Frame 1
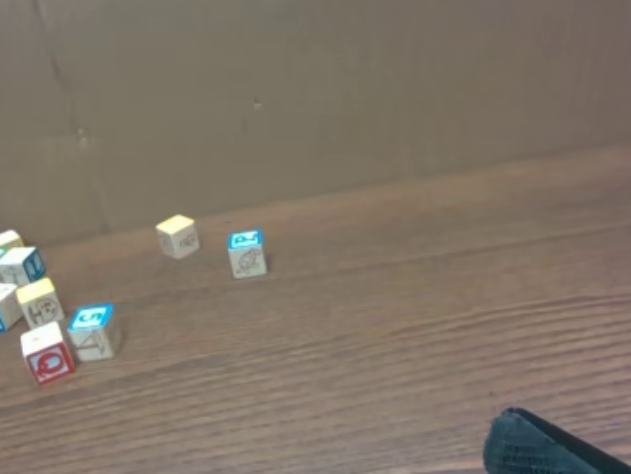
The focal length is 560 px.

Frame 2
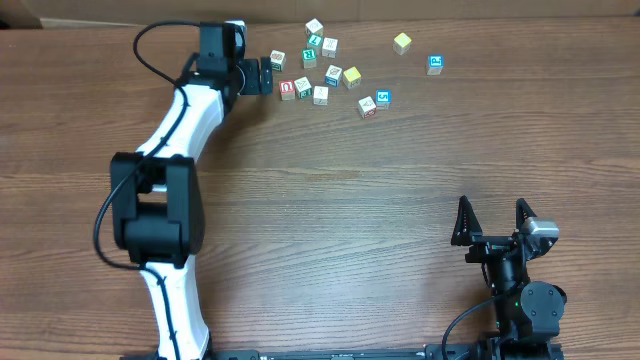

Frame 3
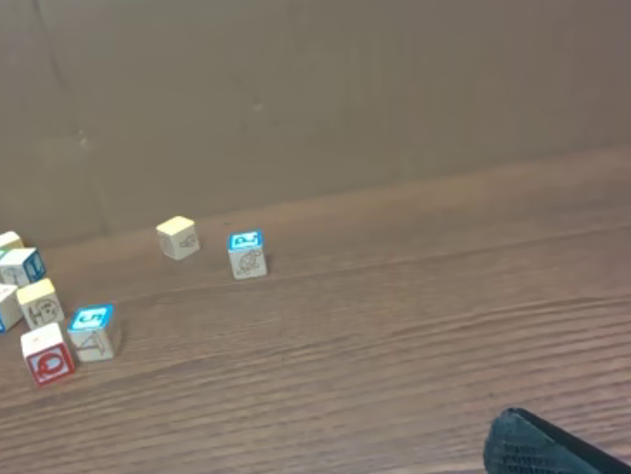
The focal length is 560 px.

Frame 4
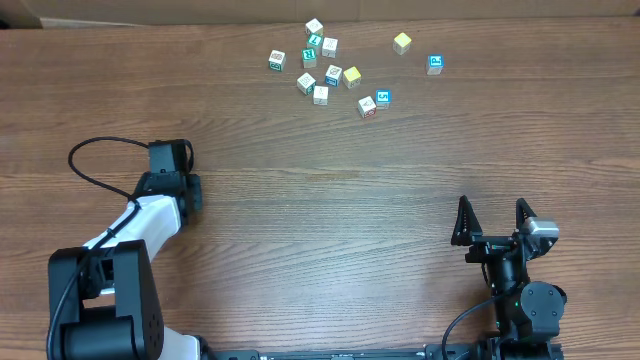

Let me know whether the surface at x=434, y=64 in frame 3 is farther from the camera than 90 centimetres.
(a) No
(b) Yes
(a)
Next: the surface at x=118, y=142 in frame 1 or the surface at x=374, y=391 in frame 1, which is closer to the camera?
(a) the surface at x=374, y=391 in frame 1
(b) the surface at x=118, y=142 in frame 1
(a)
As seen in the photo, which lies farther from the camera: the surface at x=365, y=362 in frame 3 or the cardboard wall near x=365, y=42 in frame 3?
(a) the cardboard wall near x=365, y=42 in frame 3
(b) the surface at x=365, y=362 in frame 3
(a)
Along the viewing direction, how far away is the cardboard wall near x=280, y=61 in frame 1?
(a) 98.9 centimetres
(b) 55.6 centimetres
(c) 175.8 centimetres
(b)
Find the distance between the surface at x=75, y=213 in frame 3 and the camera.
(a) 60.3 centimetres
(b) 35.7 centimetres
(a)
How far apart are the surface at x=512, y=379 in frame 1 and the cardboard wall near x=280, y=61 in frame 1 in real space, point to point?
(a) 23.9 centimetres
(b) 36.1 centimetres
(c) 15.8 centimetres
(b)
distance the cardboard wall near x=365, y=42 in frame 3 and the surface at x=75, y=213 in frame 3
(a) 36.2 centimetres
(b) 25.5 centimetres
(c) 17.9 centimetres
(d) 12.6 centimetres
(a)
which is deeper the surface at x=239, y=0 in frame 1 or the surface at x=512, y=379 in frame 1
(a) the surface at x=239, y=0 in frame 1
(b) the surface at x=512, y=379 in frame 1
(a)
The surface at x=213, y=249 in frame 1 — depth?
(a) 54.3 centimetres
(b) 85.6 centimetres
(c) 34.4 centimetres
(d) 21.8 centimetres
(a)
